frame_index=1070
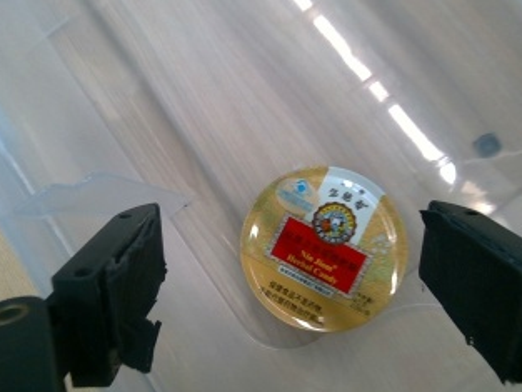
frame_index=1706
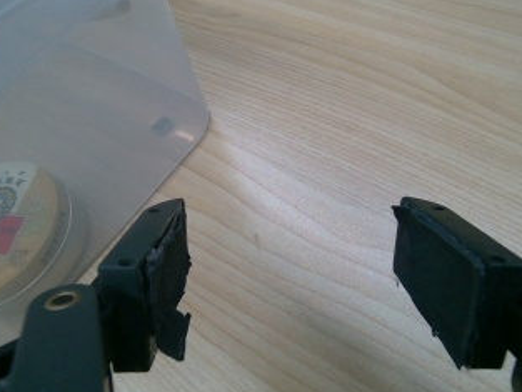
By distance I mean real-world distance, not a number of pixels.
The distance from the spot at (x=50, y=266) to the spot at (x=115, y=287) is 11 centimeters.
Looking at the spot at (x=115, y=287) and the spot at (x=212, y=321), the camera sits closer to the spot at (x=115, y=287).
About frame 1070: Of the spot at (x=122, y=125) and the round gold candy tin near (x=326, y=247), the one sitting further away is the spot at (x=122, y=125).
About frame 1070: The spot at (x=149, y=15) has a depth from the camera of 20 centimeters.
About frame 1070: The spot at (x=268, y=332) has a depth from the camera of 18 centimeters.
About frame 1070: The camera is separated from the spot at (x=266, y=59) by 19 centimeters.
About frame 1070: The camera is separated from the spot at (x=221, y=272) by 18 centimeters.
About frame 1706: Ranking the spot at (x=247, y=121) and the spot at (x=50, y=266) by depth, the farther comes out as the spot at (x=247, y=121).
